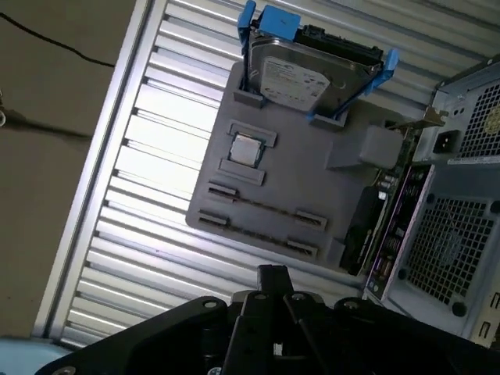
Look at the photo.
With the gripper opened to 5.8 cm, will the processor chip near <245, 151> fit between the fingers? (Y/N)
Y
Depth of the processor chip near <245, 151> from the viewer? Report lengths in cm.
Depth: 36.0 cm.
